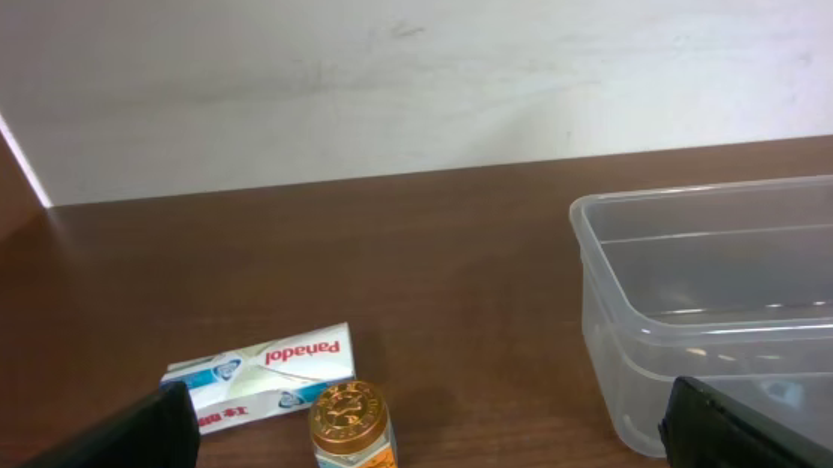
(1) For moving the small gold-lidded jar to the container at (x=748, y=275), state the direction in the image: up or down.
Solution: up
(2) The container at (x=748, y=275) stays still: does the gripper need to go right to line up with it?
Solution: yes
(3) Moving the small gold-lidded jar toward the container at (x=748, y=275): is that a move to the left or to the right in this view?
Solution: right
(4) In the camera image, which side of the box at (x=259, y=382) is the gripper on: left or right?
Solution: right
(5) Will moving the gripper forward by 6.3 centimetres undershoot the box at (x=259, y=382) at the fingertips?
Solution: yes
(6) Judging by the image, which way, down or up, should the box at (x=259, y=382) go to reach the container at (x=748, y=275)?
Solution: up
